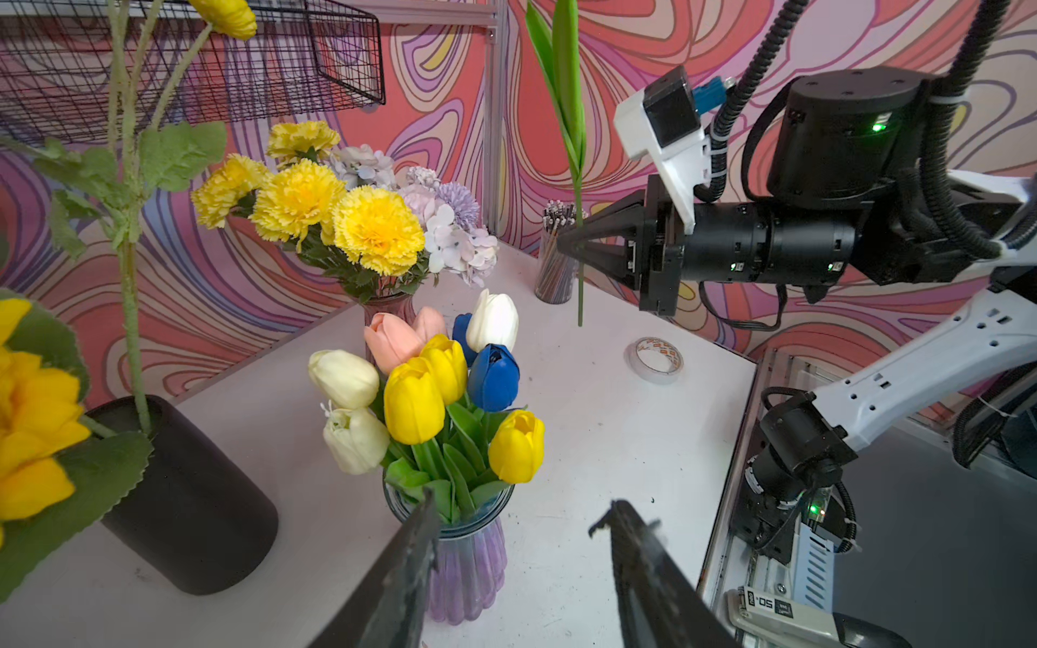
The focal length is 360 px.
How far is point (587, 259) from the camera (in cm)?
31.3
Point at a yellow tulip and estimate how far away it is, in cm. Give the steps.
Position in the image: (416, 410)
Edges: (398, 366), (425, 441)
Span in the image = sqrt((425 - 398)^2 + (441 - 366)^2) = 80 px
True span ≈ 4.2 cm
Depth = focal length * true span / span in the image = 360 * 4.2 / 80 = 18.9 cm
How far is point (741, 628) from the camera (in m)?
0.392
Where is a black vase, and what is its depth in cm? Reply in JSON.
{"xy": [196, 518], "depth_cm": 32.3}
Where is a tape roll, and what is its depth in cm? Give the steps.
Position in the image: (653, 358)
Edges: (628, 346), (678, 372)
Span in the image = sqrt((678 - 628)^2 + (372 - 346)^2) = 56 px
True span ≈ 9.7 cm
Depth = focal length * true span / span in the image = 360 * 9.7 / 56 = 62.4 cm
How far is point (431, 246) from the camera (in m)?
0.365
